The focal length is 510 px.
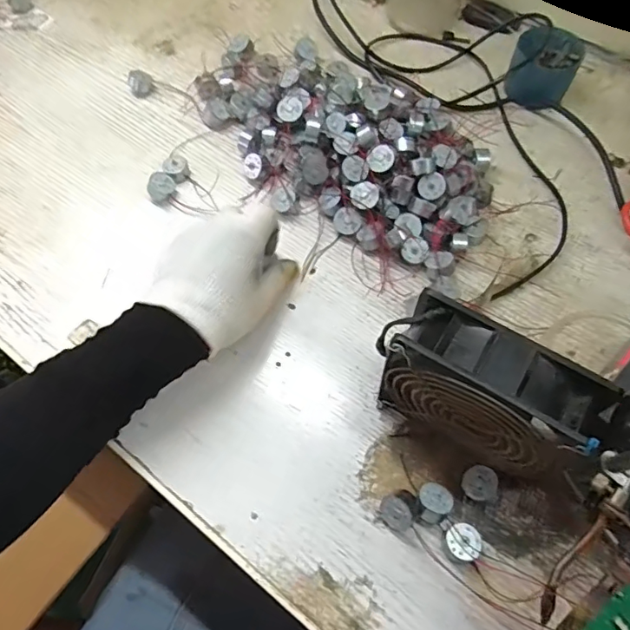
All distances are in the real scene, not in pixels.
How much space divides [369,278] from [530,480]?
7.85 inches

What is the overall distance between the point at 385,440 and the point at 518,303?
0.537ft

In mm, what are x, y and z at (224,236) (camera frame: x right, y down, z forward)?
(-66, -57, 370)

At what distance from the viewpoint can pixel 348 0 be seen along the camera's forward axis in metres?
0.60

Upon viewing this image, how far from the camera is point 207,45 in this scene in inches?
22.54

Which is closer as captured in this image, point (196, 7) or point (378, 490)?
point (378, 490)

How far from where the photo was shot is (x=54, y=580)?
1.494 ft

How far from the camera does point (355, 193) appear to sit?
1.441ft

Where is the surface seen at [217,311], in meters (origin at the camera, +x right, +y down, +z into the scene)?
(-0.068, -0.002, 0.355)

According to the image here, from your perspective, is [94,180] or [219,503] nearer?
[219,503]

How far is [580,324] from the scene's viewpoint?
41.7 cm

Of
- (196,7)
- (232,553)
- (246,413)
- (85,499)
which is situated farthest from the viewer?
(196,7)

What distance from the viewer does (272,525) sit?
1.153ft

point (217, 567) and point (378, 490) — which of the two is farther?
point (217, 567)

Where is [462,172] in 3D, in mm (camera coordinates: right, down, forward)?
(135, -131, 467)

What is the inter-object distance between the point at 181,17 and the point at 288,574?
1.960 ft

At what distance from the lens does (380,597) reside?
331 millimetres

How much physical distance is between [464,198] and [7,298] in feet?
1.34

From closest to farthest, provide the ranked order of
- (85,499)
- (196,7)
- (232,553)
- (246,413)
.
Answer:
1. (232,553)
2. (246,413)
3. (85,499)
4. (196,7)

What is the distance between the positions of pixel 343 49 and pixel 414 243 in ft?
0.89

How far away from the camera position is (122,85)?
1.809 ft

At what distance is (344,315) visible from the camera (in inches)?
16.70

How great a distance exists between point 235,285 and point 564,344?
0.27 m
